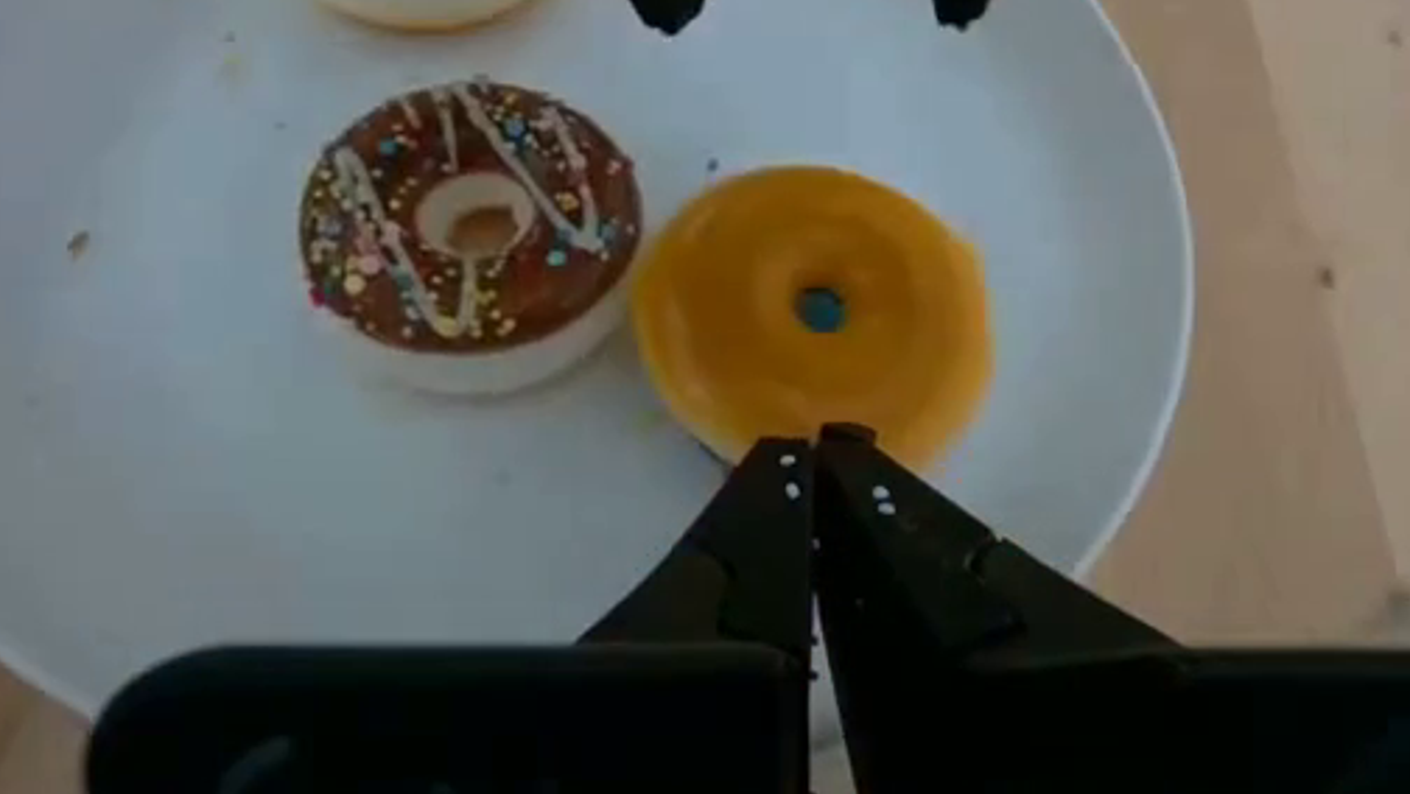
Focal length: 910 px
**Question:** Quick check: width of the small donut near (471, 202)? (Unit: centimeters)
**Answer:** Around 4.5 cm across.

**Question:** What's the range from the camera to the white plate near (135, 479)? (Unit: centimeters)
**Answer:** It's 11.3 cm away.

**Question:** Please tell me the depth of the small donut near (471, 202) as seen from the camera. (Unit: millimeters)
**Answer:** Approximately 128 mm.

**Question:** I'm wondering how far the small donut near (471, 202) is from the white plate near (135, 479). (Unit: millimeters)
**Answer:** Looks like 55 mm.

